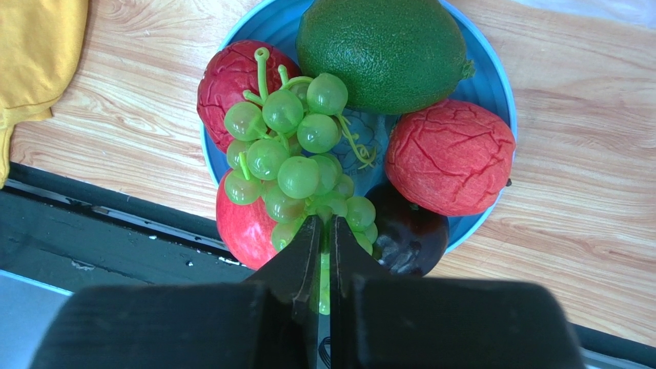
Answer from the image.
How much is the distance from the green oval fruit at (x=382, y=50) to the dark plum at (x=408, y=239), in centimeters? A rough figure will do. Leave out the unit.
11
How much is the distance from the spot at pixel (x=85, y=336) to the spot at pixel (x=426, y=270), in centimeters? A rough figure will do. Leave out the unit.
20
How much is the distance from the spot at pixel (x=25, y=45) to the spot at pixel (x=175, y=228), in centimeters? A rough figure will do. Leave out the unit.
18
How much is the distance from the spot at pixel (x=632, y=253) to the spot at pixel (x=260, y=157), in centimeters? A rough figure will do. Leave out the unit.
27
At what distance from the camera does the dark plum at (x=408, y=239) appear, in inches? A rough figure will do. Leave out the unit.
8
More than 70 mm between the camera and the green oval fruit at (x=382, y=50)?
yes
